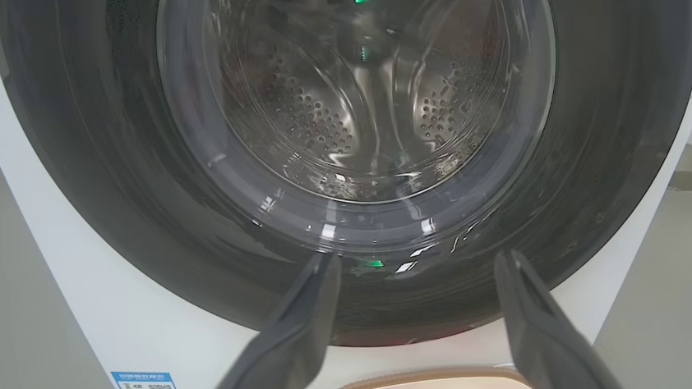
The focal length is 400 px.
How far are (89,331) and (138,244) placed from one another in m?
0.193

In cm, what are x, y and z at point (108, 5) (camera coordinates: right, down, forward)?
(-16.3, -13.2, 30.4)

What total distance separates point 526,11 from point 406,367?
1.368 ft

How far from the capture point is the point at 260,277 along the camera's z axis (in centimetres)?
39.7

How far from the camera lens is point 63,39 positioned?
30.9cm

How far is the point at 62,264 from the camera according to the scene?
1.481 feet

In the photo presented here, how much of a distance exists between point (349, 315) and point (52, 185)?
29.6 centimetres

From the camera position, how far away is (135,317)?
48.3 centimetres

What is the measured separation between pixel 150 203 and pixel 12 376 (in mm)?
538

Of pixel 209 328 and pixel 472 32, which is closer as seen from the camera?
pixel 472 32

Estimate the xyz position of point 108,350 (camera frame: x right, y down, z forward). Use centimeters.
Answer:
(-27.6, 18.3, 51.6)

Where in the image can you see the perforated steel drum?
(319,125)

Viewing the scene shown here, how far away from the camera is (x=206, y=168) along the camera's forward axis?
38.9cm

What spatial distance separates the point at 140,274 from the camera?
17.69 inches

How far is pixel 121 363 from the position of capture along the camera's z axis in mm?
526

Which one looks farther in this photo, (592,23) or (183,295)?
(183,295)

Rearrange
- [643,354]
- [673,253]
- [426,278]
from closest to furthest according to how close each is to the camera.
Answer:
[426,278] < [643,354] < [673,253]

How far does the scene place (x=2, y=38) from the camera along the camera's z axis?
10.93 inches
